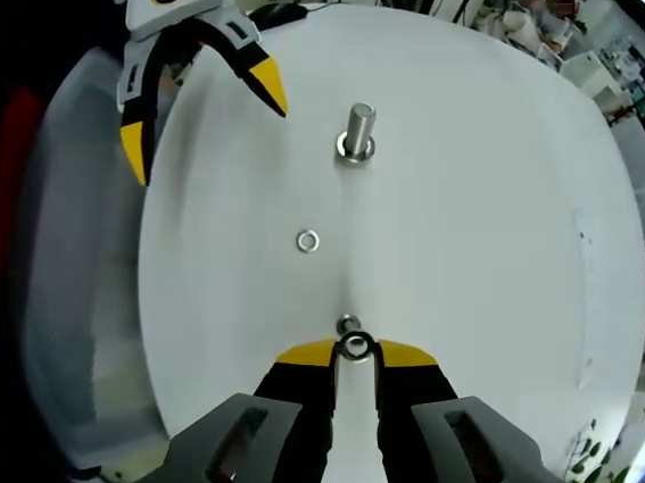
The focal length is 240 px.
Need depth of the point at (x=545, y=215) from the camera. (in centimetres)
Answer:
21.3cm
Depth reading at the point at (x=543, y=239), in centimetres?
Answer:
20.7cm
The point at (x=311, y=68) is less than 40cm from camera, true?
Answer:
Yes
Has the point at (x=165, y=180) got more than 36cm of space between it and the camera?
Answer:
No
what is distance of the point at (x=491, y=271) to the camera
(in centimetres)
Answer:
20.1cm
